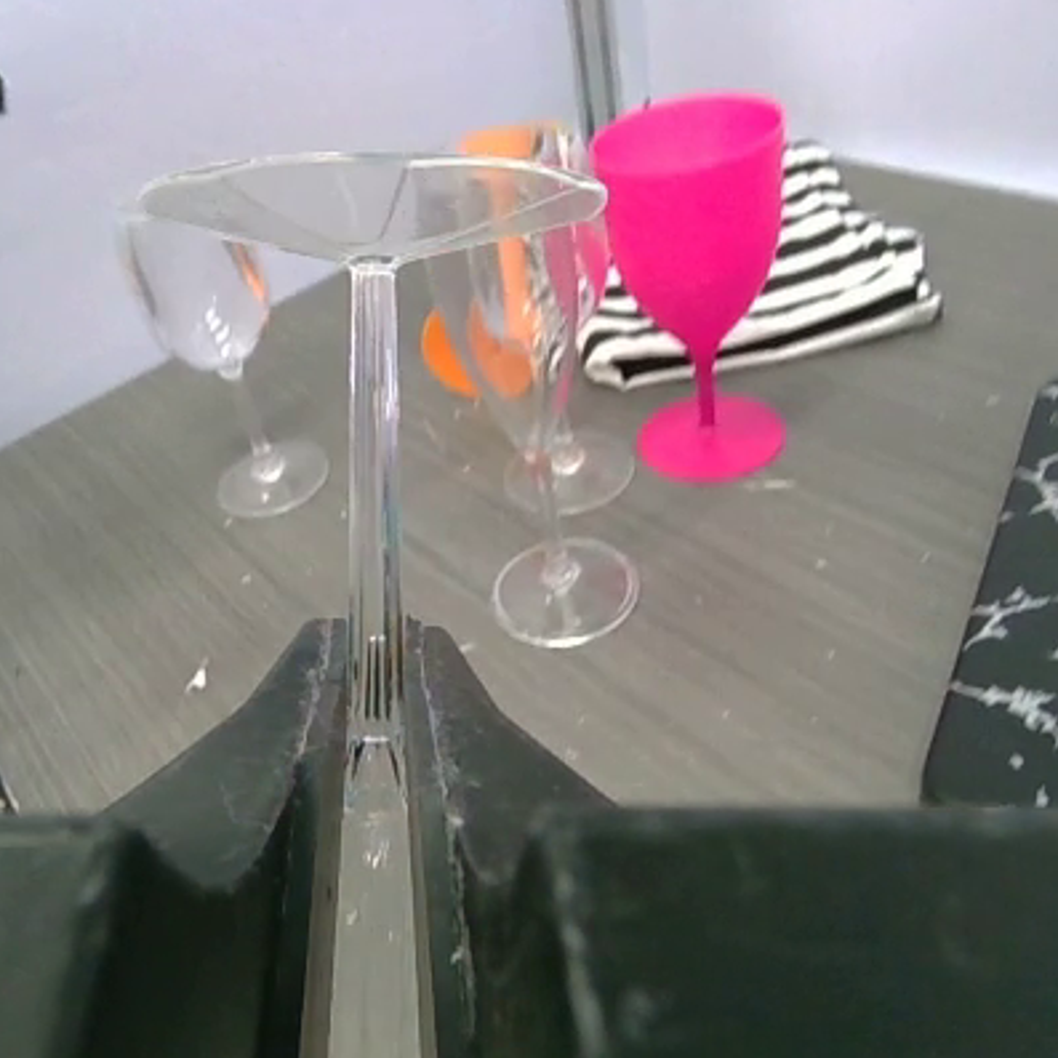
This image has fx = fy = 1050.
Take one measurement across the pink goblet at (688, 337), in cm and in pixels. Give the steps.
True size ≈ 18.1 cm
Edge pixels: (687, 99), (690, 478)
Size in pixels = sqrt((690 - 687)^2 + (478 - 99)^2) = 379 px
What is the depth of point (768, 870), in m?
0.03
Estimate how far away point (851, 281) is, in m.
0.61
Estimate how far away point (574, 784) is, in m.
0.09
